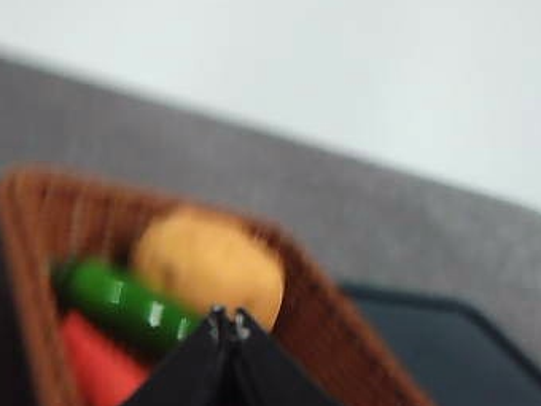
distance from camera to the green vegetable at x=124, y=301: 355 mm
depth reading for the spot at x=352, y=228: 745 mm
range the carrot at x=94, y=365 to the green vegetable at x=124, y=301: 48 mm
which farther the spot at x=346, y=58 or the carrot at x=94, y=365: the spot at x=346, y=58
estimated depth of the spot at x=457, y=287: 734 mm
